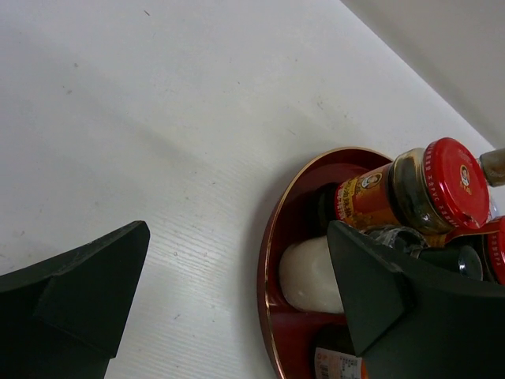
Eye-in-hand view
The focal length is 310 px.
### how far forward along the approach axis is the red-capped jar located at 432,191 relative to the finger tips
(in m)
About 0.044 meters.

### how far forward along the approach axis is the white bottle located at 309,287 relative to the finger tips
(in m)
About 0.014 meters.

### What's the sideways correction so the jaws line up with the white bottle located at 309,287? (in m)
Right: 0.054 meters.

### How far sideways must you move the gripper to be aligned with the red-capped jar located at 432,191? (in m)
Right: 0.124 meters.

